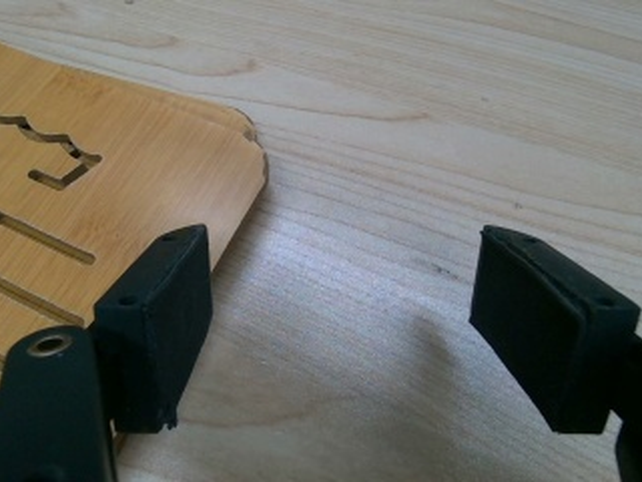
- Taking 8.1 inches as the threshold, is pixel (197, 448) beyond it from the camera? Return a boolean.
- False
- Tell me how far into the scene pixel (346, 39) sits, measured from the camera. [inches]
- 6.5 inches.
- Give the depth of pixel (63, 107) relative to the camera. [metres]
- 0.139 metres.
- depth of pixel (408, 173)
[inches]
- 5.5 inches.
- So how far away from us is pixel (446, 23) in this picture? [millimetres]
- 172 millimetres.
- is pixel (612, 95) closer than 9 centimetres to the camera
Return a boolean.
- False
